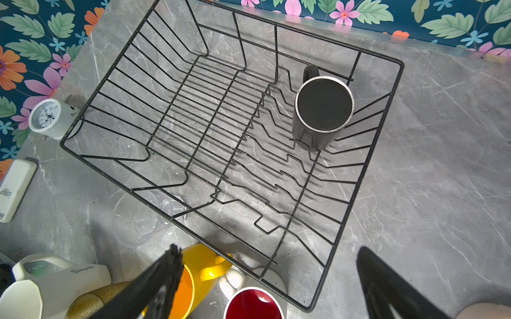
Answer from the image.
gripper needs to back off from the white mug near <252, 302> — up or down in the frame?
Up
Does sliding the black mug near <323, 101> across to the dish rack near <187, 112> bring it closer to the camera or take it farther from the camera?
Farther
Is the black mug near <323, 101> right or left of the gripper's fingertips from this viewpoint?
Right
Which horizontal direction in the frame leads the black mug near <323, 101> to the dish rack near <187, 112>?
Left
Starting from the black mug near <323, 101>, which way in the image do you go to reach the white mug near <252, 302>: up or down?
Down
